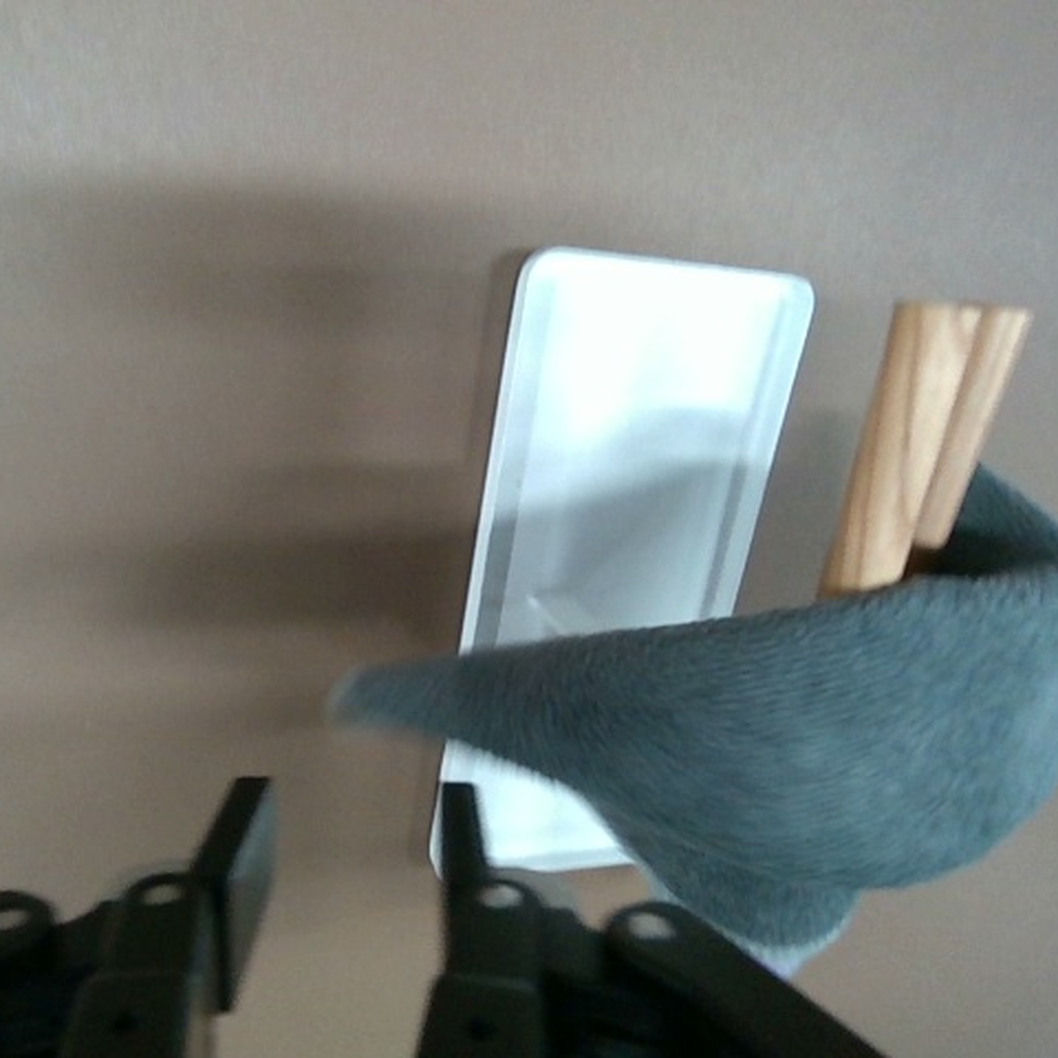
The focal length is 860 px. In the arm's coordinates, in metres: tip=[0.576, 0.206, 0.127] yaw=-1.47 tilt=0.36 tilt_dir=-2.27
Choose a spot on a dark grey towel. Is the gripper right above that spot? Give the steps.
Dark grey towel: at (790, 761)
Where the gripper would land: (273, 596)
Offset right in the image ~ 0.093 m
Offset up in the image ~ 0.007 m (as if seen from straight overhead; perspective puts the point's pixel below the landing spot)
Image right, in the arm's axes = (cos(yaw), sin(yaw)) = (cos(-1.47), sin(-1.47)) = (0.101, -0.995)
Image up, in the arm's axes = (-sin(yaw), cos(yaw)) = (0.995, 0.101)
Move = offset right * image right + offset up * image up = 0.093 * (0.101, -0.995) + 0.007 * (0.995, 0.101) = (0.016, -0.092) m
New position = tip + move = (0.576, 0.206) + (0.016, -0.092) = (0.592, 0.114) m
Length of the move = sqrt(0.016**2 + (-0.092)**2) = 0.093 m
Lined up (within 0.02 m)? 0.093 >= 0.02, so no
